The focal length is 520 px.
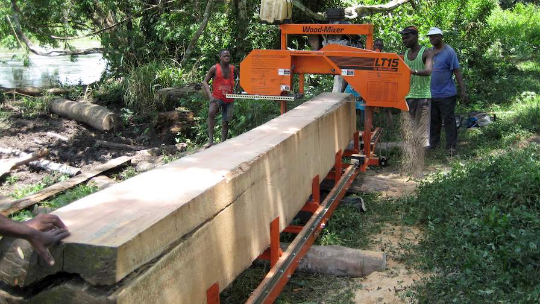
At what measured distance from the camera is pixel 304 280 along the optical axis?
4086 millimetres

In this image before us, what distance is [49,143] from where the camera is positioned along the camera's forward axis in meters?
9.87

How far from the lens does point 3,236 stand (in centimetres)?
196

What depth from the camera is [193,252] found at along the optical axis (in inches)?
98.0

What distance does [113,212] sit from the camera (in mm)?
2322

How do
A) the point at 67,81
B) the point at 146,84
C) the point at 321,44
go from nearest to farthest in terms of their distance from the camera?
the point at 321,44 → the point at 146,84 → the point at 67,81

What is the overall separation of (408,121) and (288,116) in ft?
7.66

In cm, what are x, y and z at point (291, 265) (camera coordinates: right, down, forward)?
(15, 80, 365)

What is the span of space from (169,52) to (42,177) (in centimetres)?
600

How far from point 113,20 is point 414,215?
37.1 ft

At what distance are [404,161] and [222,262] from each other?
4.33 m

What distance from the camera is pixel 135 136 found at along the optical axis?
10492 millimetres

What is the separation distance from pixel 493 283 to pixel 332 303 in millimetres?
1117

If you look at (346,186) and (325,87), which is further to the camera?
(325,87)

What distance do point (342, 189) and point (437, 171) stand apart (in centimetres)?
199

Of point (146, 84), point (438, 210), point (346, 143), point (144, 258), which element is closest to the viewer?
point (144, 258)

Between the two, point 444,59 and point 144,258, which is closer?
point 144,258

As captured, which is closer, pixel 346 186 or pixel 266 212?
pixel 266 212

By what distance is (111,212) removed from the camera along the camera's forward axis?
231 cm

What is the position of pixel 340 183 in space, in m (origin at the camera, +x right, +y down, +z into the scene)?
(0.71, 0.32, 5.26)

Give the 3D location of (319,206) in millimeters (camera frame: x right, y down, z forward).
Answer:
(443, 487, 4617)

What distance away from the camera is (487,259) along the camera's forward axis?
149 inches

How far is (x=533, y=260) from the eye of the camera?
3.67 meters
